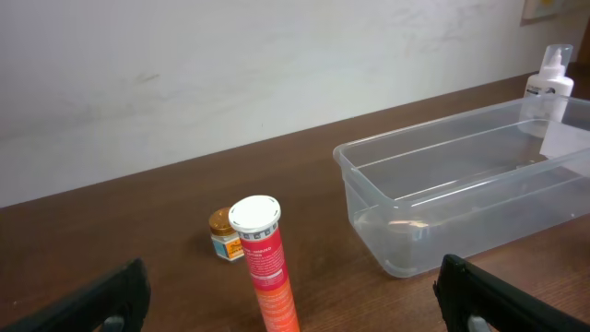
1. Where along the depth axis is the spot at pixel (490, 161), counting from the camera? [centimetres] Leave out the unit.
41.1
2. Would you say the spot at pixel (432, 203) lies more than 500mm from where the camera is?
nope
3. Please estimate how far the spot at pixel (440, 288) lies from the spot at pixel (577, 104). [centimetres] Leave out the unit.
41.8
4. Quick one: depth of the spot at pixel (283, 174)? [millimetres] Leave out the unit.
506
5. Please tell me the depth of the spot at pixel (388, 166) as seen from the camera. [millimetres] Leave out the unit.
355
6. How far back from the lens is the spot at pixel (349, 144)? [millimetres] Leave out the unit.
328
